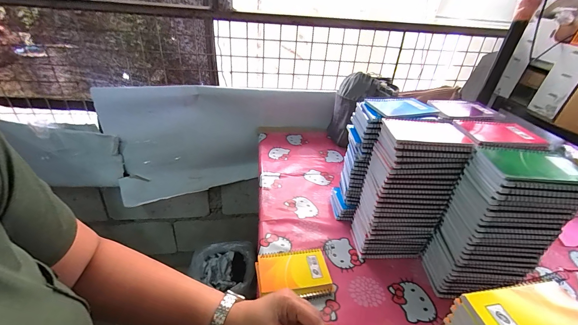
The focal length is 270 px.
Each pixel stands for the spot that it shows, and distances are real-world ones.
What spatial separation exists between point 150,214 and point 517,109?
1.467 metres

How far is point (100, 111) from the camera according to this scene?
94.0cm

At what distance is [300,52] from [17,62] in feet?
2.894

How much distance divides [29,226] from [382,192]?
478 mm

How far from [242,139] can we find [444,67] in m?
0.831

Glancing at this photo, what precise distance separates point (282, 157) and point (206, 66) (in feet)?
1.446

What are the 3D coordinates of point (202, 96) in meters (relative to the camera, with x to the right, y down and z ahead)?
(-0.304, -0.231, 0.968)

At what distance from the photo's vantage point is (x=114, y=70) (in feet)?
2.934

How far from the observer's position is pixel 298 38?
3.105ft

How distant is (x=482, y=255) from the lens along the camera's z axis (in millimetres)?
462

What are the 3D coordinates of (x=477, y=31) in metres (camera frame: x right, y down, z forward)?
(0.694, -0.483, 1.011)

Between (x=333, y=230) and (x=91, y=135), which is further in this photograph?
(x=91, y=135)

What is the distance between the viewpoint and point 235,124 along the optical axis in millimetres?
1054

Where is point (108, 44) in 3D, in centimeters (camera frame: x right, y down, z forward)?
(-56.6, -37.0, 86.2)

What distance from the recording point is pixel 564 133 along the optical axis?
0.831 meters

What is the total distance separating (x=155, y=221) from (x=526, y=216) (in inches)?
47.10

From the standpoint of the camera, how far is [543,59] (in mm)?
899

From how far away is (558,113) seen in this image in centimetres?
84.9

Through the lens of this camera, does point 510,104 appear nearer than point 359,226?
No

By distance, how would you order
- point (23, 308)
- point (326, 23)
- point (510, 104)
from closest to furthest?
point (23, 308), point (326, 23), point (510, 104)

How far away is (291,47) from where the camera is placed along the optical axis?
1588 mm

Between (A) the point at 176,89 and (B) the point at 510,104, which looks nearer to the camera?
(A) the point at 176,89

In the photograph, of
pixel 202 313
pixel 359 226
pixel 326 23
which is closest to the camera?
pixel 202 313
